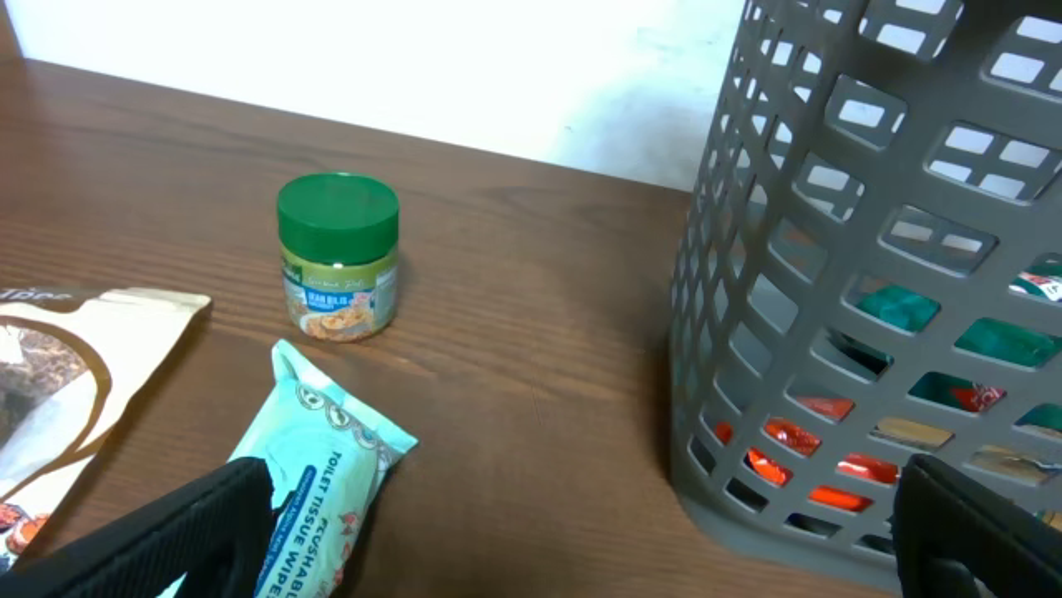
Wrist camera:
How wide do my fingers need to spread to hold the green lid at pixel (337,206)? about 6.1 cm
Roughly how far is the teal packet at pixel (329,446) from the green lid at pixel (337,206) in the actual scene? about 13.6 cm
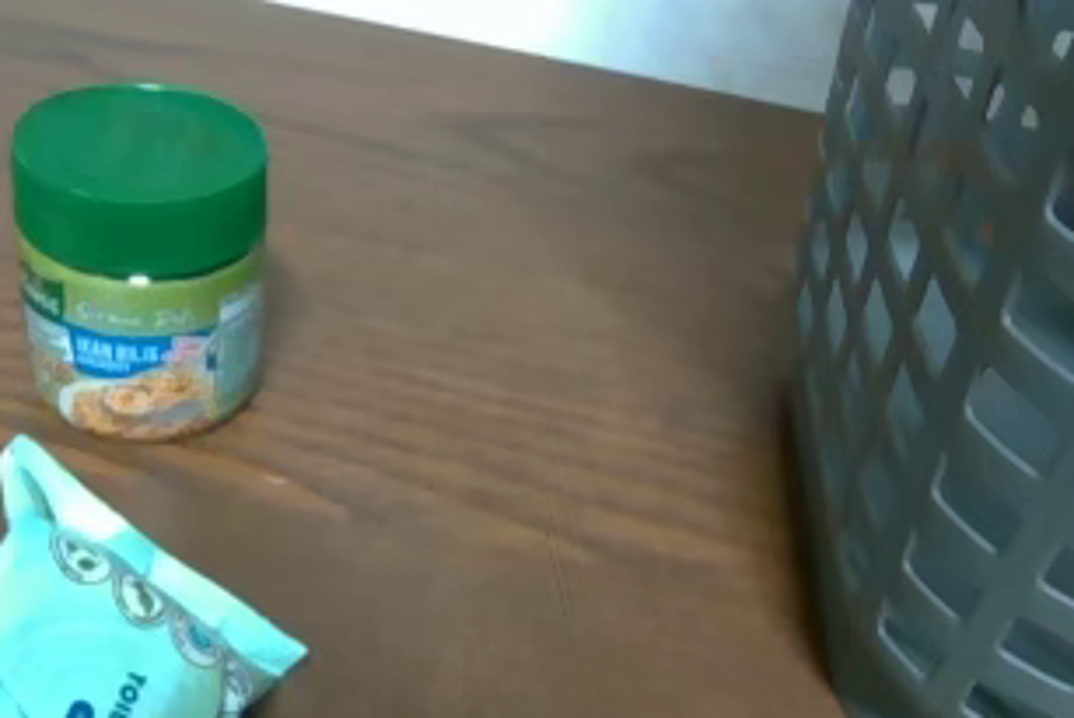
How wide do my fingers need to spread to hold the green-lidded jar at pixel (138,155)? about 6.1 cm
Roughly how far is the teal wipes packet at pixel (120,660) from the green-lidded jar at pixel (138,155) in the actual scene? about 13.6 cm
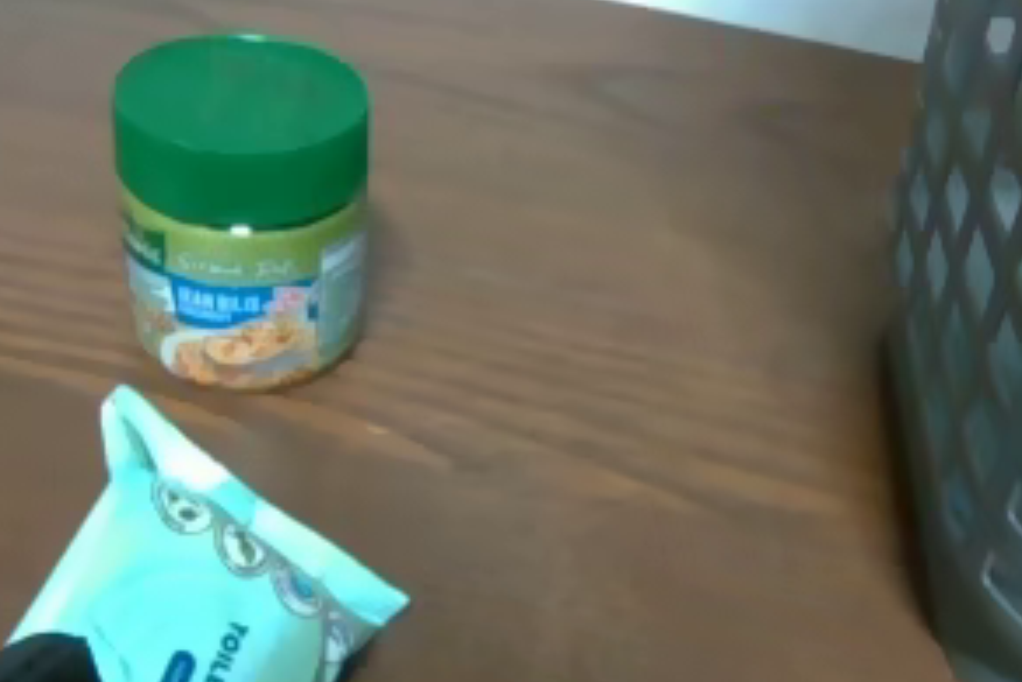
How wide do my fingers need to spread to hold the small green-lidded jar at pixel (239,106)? about 6.1 cm
